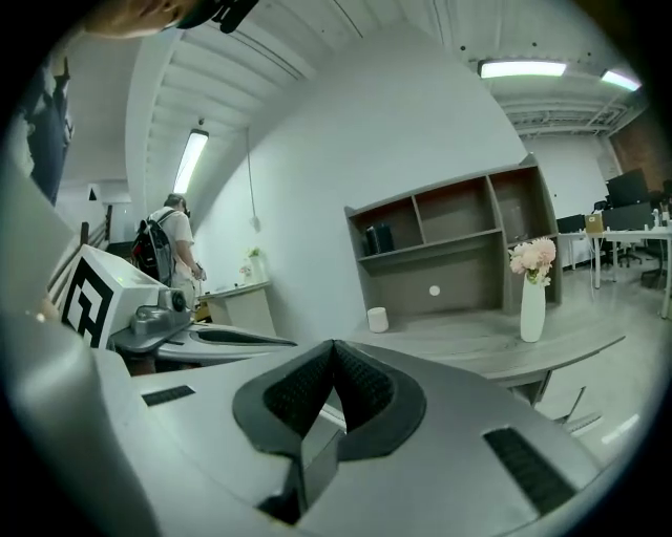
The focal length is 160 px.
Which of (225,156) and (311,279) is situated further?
(225,156)

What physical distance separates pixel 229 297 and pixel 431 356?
108.6 centimetres

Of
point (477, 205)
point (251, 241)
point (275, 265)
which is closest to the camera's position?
point (477, 205)

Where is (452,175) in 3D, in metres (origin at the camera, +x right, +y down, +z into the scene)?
(0.530, -0.415, 0.573)

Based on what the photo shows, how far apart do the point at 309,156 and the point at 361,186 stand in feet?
1.624

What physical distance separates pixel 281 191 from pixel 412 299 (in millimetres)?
1197

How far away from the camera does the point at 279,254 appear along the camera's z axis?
1.245m

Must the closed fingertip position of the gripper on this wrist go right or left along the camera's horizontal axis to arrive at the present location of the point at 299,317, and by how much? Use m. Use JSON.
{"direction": "left", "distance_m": 0.284}

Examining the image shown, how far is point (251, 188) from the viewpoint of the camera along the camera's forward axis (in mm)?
1394

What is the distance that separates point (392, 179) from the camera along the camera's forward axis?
0.728 m

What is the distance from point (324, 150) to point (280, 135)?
59.3 cm

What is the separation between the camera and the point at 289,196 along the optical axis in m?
1.122

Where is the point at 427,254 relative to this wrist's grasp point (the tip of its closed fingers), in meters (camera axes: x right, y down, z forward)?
(0.434, -0.107, 0.573)

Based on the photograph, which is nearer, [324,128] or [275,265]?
[324,128]

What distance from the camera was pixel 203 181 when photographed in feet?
6.849

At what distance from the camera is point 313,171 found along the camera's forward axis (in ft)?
3.212

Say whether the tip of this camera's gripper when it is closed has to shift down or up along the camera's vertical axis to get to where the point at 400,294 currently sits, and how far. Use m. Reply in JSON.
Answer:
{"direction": "down", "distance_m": 0.094}

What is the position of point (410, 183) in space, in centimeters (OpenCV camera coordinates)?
(36.1, -40.7, 68.5)

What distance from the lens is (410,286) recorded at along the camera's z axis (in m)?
0.752

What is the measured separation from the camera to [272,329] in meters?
1.086

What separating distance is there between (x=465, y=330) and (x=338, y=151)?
1.131 meters

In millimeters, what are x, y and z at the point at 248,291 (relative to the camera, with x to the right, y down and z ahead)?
(-586, 168, 969)

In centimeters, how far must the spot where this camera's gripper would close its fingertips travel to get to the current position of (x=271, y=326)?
115.3

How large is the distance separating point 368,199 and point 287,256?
2.415ft

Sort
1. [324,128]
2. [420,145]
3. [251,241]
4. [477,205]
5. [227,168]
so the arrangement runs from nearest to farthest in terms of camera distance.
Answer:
[477,205]
[420,145]
[324,128]
[251,241]
[227,168]

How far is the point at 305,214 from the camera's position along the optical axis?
41.71 inches

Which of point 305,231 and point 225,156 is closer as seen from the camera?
point 305,231
